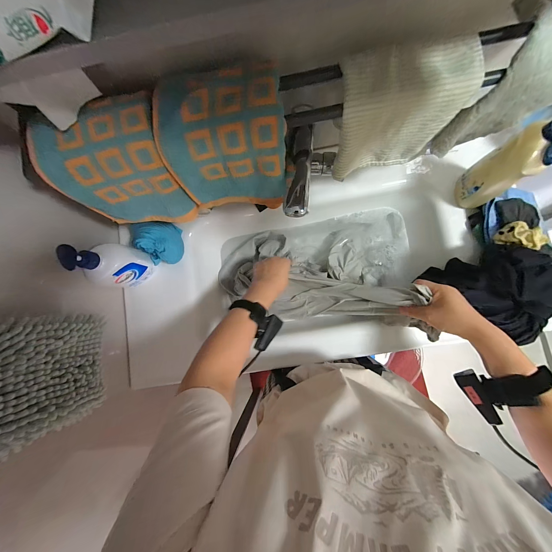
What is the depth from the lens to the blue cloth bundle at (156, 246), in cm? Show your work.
Opposite edges: (130, 244), (184, 244)
True size across the line of sight ≈ 12.1 cm
Apparent size = 184 - 130 = 54 px
Focal length ≈ 240 px
Distance = focal length · true size / apparent size = 240 · 12.1 / 54 = 53.8 cm
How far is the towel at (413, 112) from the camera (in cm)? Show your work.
Opposite edges: (341, 70), (484, 70)
True size across the line of sight ≈ 21.1 cm
Apparent size = 484 - 341 = 143 px
Distance = focal length · true size / apparent size = 240 · 21.1 / 143 = 35.4 cm
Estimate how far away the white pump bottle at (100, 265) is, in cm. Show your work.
Opposite edges: (61, 265), (155, 265)
True size across the line of sight ≈ 18.2 cm
Apparent size = 155 - 61 = 94 px
Distance = focal length · true size / apparent size = 240 · 18.2 / 94 = 46.5 cm
